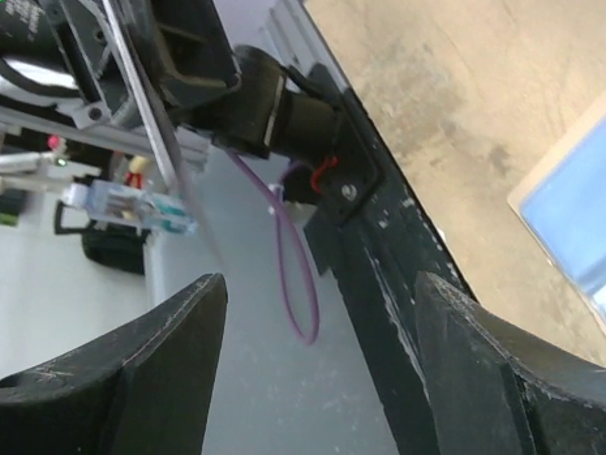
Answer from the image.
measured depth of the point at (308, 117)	46.8 centimetres
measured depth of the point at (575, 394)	6.4 centimetres
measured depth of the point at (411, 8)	45.2 centimetres
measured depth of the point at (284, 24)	67.2 centimetres
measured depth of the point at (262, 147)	44.1 centimetres
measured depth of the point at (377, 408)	38.6 centimetres
